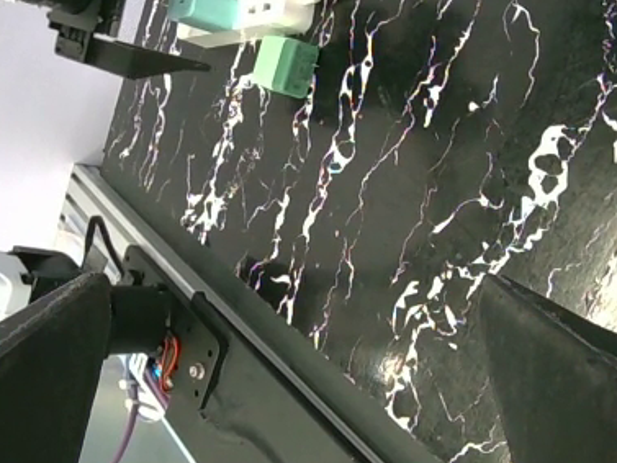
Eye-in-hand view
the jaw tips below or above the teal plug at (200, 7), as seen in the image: below
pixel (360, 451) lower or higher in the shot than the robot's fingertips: lower
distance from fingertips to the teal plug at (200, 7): 40.6 centimeters
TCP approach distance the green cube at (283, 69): 30.8 centimeters
